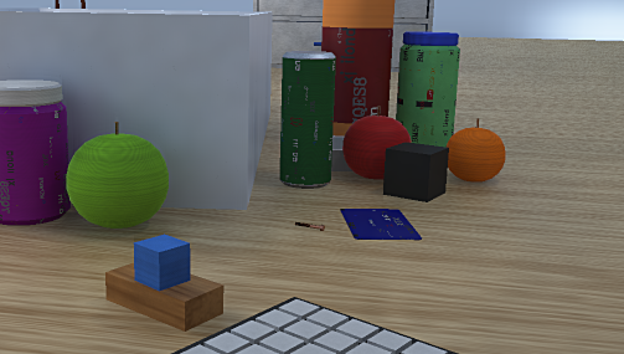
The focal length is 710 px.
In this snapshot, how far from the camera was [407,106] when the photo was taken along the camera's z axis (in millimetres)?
904

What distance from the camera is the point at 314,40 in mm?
2107

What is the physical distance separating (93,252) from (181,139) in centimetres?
14.7

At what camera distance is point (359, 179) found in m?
0.764

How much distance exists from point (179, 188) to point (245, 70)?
0.396 ft

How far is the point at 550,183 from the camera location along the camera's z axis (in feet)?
2.549

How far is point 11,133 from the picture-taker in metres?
0.541

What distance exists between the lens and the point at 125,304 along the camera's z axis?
419mm

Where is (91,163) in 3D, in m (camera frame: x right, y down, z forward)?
(-0.168, -0.010, 0.531)

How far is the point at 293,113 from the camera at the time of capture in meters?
0.699

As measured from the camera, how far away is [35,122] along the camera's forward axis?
54.6 centimetres

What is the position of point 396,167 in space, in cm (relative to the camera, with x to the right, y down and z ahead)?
(8.1, -1.0, 69.2)

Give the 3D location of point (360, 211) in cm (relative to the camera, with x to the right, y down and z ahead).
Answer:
(4.3, 3.1, 63.9)

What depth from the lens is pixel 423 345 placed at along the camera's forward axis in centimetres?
35.3
